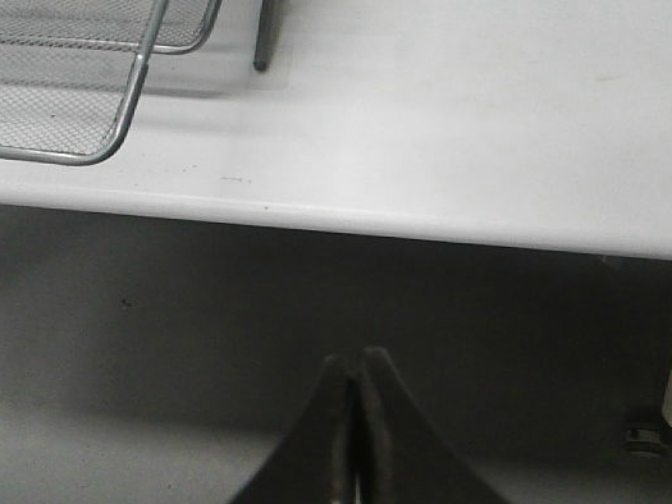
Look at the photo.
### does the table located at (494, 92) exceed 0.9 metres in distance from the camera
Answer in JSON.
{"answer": false}

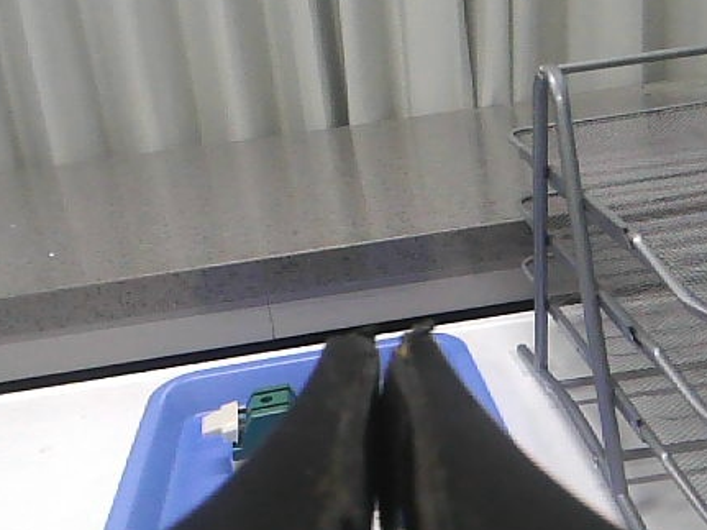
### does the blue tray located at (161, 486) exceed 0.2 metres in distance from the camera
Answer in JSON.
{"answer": true}

